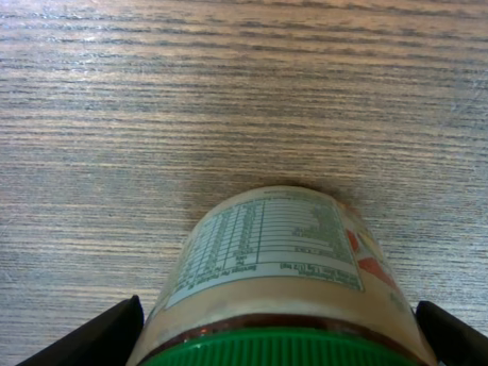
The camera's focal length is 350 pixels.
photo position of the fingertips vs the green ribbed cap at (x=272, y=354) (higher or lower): Higher.
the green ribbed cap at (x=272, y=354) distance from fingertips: 4 centimetres.
